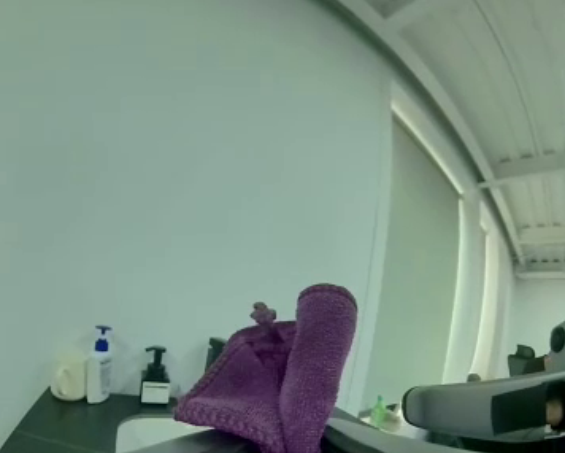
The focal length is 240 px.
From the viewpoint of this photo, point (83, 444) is 216 mm away.
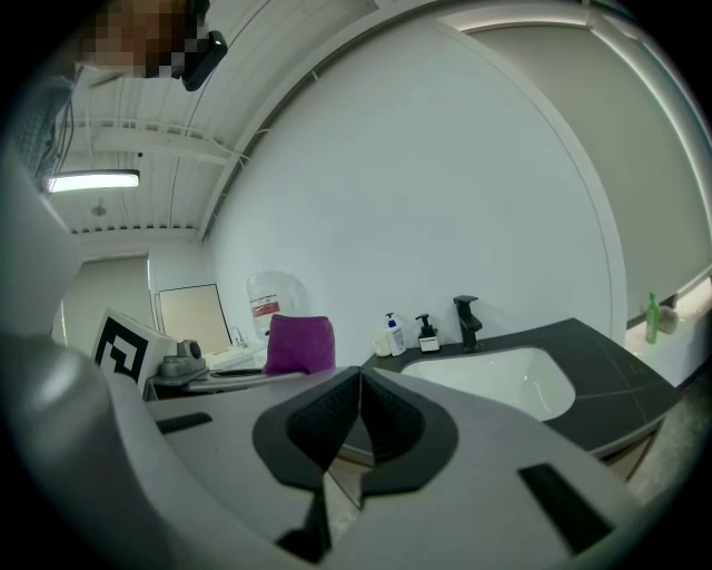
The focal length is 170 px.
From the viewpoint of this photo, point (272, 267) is 1201 mm away.
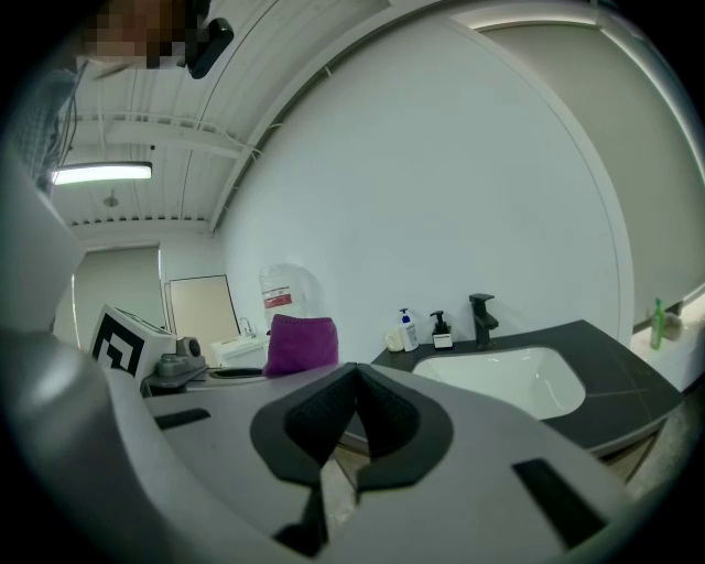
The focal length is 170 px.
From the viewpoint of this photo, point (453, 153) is 511 mm away.
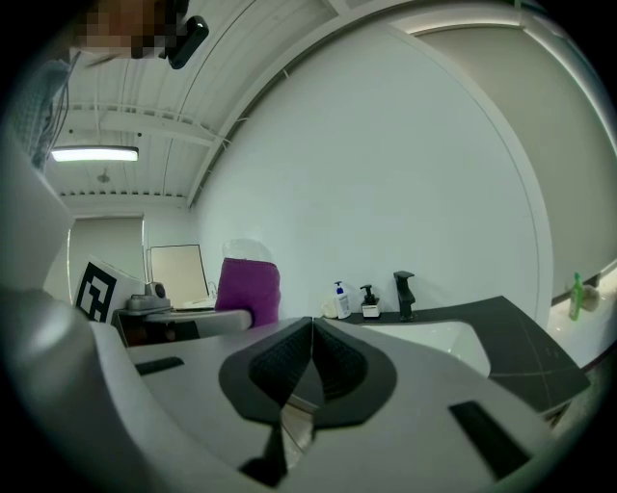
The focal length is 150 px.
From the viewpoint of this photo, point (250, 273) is 145 mm away.
